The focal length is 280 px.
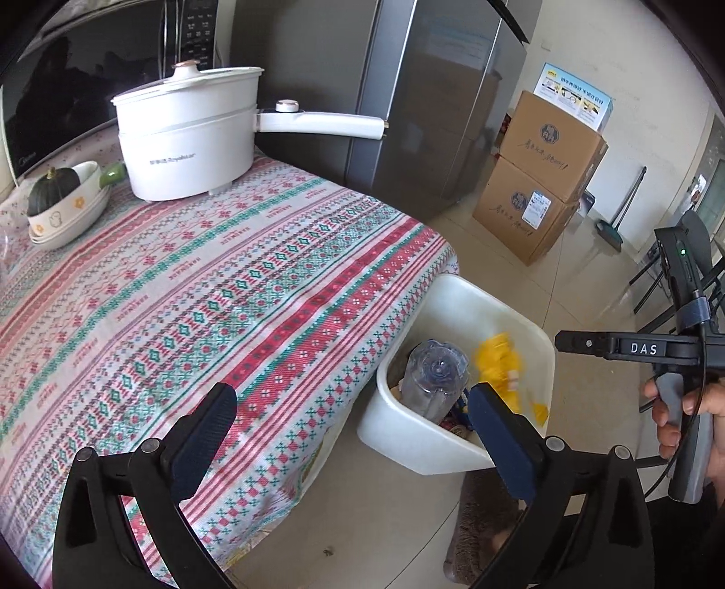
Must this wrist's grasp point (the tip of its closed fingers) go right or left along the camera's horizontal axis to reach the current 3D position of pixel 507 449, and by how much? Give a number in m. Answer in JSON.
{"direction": "right", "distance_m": 0.049}

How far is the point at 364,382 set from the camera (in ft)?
0.736

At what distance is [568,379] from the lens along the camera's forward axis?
2.110 feet

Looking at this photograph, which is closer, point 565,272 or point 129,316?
point 129,316

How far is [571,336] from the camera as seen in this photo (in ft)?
0.581

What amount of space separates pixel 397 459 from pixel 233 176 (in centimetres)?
51.8

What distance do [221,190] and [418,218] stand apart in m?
0.607

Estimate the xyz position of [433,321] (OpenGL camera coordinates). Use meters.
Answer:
(0.127, -0.025, -0.436)

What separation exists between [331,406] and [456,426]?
294mm

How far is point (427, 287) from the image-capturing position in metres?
0.302

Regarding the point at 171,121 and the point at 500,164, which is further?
the point at 500,164

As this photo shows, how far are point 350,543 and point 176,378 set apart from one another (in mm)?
399

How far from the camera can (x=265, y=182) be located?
14.97 inches

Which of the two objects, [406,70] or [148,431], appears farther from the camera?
[406,70]

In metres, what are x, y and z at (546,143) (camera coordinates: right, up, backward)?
(0.669, 0.567, -0.674)

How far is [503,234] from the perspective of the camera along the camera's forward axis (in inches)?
39.53

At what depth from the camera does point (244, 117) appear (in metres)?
0.296

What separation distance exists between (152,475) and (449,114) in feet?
2.509

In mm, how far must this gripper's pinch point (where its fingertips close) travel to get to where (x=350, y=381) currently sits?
83

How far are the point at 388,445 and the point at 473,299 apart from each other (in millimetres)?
251

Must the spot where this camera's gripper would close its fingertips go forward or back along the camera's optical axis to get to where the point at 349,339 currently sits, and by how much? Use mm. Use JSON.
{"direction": "forward", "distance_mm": 100}

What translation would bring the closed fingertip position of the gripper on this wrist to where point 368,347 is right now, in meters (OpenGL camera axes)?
(0.012, 0.000, -0.098)

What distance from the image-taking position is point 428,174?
66.5 cm

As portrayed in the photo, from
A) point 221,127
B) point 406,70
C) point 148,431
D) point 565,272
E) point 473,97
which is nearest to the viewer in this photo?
point 148,431

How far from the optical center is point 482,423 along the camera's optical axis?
0.090 metres

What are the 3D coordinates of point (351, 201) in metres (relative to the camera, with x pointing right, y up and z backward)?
(-0.004, 0.147, -0.373)

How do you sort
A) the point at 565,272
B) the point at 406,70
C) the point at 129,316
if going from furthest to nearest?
the point at 565,272 > the point at 406,70 > the point at 129,316
